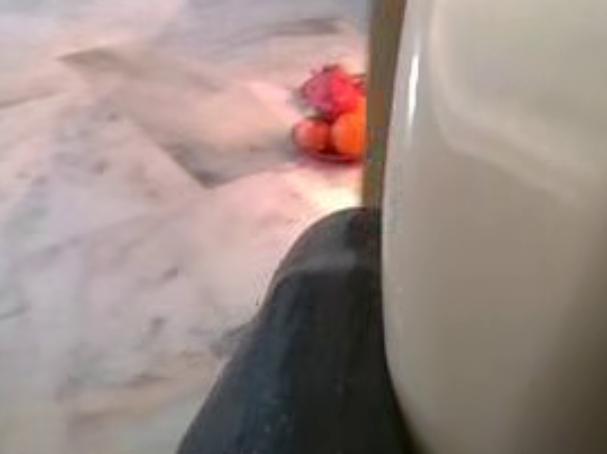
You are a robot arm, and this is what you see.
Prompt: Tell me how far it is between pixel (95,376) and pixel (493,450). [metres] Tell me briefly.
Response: Roughly 1.117 meters.

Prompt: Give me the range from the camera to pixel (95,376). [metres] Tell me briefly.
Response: Looks like 1.133 meters.

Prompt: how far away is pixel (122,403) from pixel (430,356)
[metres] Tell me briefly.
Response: Straight line: 1.072 meters.

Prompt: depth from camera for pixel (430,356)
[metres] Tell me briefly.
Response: About 0.061 meters.

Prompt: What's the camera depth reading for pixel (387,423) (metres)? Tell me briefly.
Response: 0.064 meters from the camera.

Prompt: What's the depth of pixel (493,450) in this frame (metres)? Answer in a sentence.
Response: I'd say 0.060 meters.

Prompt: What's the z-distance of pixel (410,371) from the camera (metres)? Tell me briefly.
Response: Approximately 0.062 meters.

